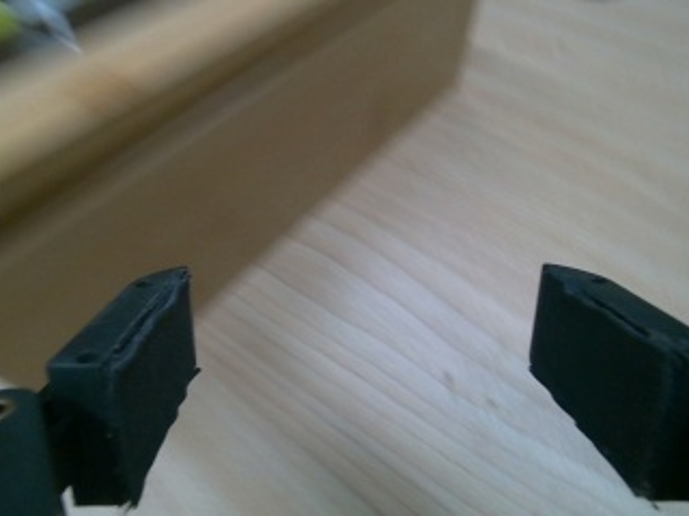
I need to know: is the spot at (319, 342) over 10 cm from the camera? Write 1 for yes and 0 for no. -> 1
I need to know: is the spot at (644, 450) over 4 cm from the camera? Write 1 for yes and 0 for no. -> 1
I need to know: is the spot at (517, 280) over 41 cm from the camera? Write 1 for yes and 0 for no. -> 0
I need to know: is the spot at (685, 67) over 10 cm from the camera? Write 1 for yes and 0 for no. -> 1
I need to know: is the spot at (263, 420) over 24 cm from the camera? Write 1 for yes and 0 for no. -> 0
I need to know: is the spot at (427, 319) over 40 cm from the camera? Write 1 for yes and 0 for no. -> 0
